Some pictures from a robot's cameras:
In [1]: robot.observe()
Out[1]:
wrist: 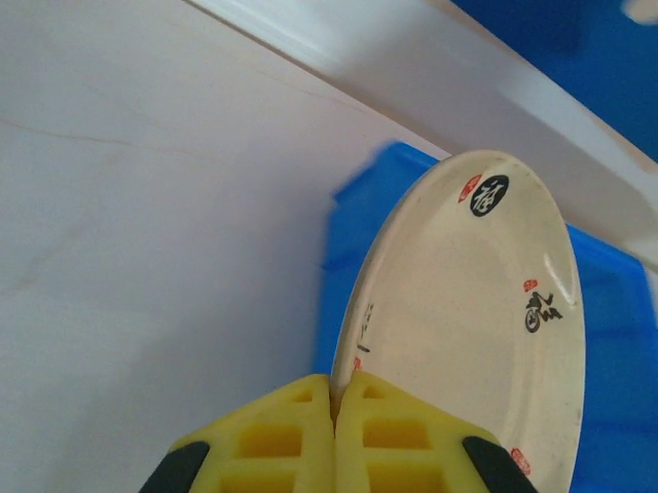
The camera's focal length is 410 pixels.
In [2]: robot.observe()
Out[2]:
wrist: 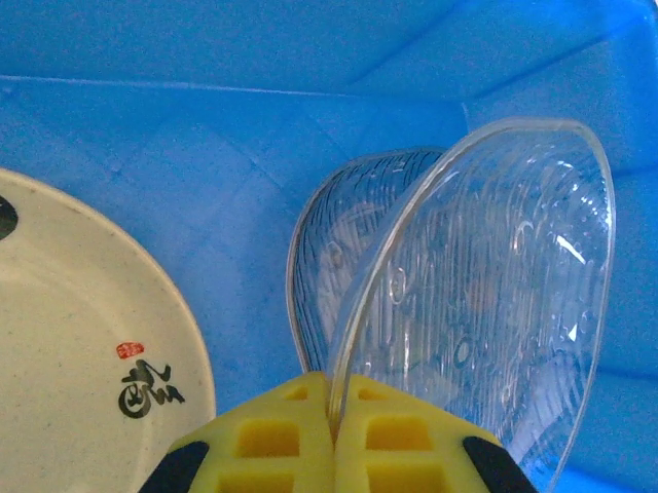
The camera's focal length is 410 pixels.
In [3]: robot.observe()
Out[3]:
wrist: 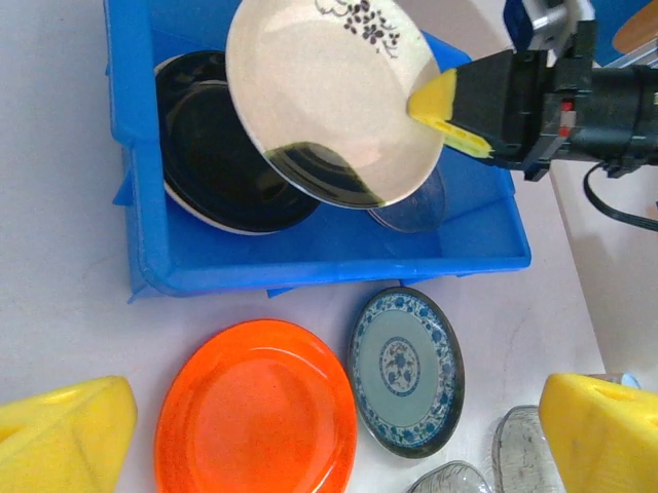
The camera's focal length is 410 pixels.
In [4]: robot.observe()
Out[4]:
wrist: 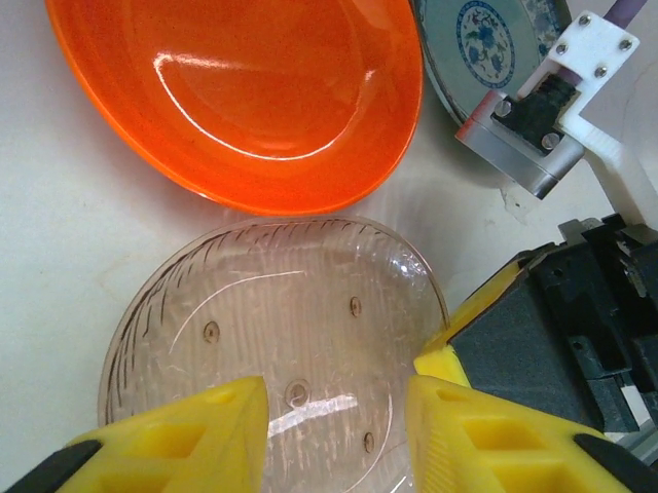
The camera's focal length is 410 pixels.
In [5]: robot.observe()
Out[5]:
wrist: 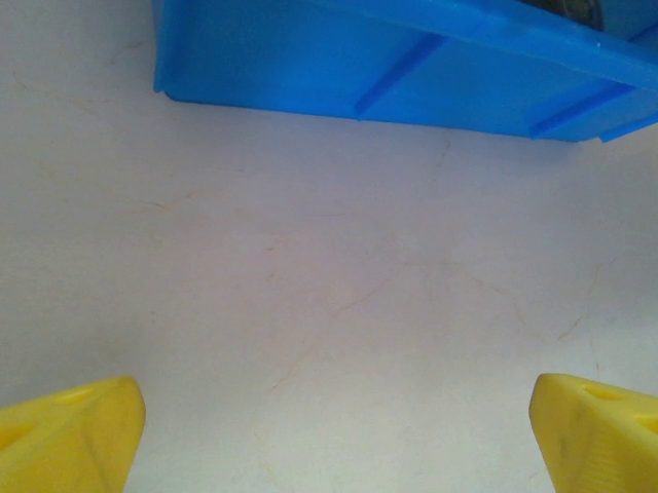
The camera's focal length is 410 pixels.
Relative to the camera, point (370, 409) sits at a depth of 19.0 centimeters.
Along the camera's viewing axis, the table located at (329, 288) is 19.5 centimeters out.
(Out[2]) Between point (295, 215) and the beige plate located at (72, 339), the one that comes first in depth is the beige plate located at (72, 339).
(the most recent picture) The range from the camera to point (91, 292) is 14.8 centimeters.
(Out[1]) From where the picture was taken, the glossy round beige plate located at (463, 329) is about 14.8 centimeters away.
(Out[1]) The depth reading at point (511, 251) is 16.3 centimeters.
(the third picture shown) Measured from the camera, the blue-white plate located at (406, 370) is 38.2 centimeters away.
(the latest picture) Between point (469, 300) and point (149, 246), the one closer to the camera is point (149, 246).
